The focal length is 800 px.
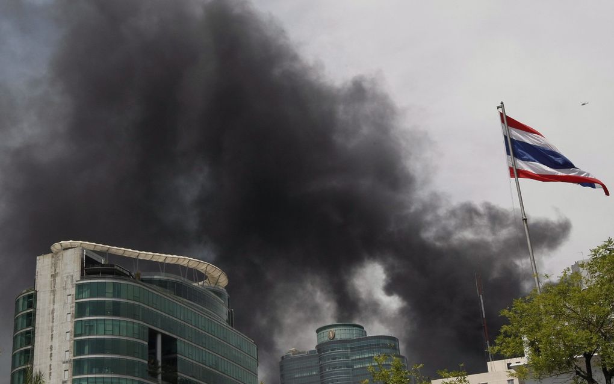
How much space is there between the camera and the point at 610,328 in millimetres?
56250

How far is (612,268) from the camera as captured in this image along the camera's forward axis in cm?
5666

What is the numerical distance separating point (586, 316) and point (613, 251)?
284 inches

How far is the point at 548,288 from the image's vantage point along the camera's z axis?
59.3 metres

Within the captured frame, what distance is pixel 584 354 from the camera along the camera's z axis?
5562 centimetres

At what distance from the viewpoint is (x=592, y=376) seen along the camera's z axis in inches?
2179

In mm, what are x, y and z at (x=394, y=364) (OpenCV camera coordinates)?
(7886, 15527, 72438)

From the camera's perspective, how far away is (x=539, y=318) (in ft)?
190

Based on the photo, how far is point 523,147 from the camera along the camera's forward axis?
66438 mm

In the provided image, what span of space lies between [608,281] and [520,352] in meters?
8.11

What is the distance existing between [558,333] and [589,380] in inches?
144

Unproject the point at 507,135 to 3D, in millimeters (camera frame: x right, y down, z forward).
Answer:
(16390, -4644, 65688)

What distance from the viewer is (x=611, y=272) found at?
186 feet

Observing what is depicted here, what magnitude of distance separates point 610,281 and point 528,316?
20.4ft

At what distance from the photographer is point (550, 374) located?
5753 cm

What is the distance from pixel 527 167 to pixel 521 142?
2113 millimetres

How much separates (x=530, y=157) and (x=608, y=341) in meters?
17.0

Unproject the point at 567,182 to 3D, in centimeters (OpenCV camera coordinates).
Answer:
(2089, -80, 6456)
